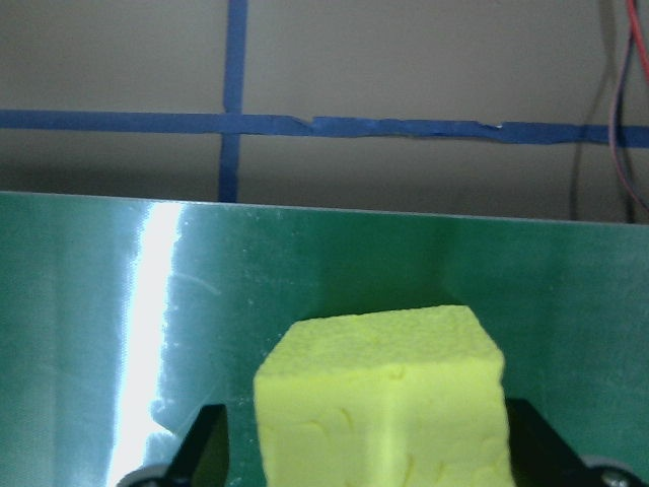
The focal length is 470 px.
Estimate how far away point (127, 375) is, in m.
0.18
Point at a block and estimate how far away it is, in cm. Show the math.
Pixel: (380, 397)
Edge pixels: (256, 417), (503, 393)
Size in the image = sqrt((503 - 256)^2 + (417 - 393)^2) = 248 px
True size: about 6.7 cm
Depth = focal length * true size / size in the image = 470 * 6.7 / 248 = 12.7 cm
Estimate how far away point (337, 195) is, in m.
0.23
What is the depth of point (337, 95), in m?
0.23
